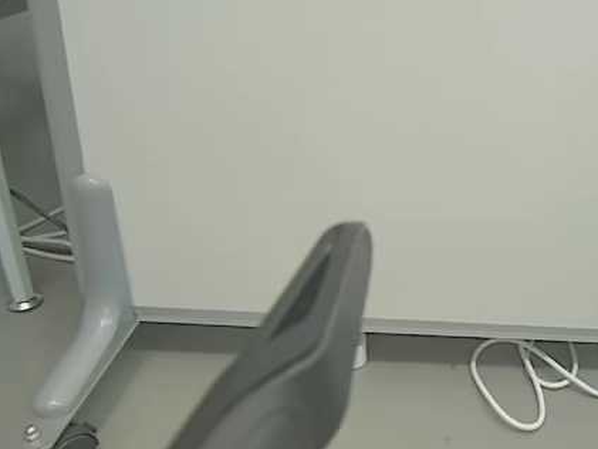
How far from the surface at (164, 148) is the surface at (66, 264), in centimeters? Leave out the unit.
41.8

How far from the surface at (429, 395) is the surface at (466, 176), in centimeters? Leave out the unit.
27.8

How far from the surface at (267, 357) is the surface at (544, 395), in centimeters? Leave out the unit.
80.1

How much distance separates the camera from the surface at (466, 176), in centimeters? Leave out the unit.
72.1

